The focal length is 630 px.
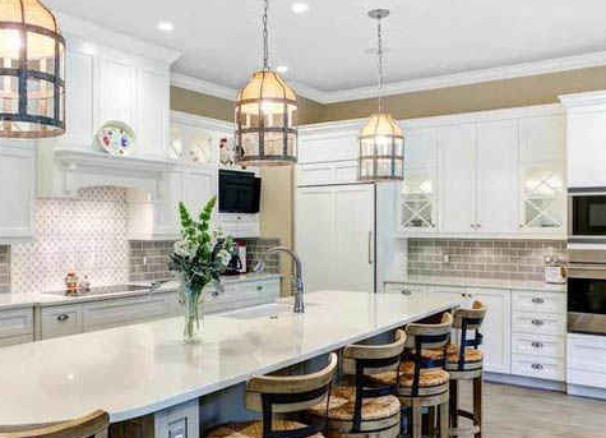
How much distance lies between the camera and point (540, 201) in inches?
242

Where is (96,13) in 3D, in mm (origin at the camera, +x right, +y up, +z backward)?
(-1532, 1515, -4652)

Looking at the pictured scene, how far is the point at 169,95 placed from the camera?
587 cm

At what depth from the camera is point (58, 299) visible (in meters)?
4.45

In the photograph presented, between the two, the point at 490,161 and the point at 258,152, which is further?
the point at 490,161

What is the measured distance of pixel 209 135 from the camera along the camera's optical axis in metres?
6.69

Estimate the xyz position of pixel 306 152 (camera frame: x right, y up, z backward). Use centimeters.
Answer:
(2, 71, -703)

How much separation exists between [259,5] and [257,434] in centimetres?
325

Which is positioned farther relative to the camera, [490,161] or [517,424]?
[490,161]

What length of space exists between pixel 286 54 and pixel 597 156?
280 centimetres

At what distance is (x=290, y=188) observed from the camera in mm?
7109

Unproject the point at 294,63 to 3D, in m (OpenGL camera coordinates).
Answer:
(-0.10, 1.49, -6.24)

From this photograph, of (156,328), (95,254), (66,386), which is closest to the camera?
(66,386)

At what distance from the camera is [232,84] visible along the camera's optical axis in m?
6.96

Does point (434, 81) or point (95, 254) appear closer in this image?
point (95, 254)

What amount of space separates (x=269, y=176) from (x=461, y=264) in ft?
7.48

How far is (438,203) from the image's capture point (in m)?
6.64

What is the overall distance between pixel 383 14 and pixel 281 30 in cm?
82

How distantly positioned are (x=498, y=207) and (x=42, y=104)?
5083mm

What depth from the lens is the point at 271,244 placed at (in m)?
7.39

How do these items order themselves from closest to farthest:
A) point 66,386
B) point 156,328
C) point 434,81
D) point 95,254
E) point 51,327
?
point 66,386 → point 156,328 → point 51,327 → point 95,254 → point 434,81

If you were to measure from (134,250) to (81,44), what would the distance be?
1998 mm

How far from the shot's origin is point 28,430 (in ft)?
5.22
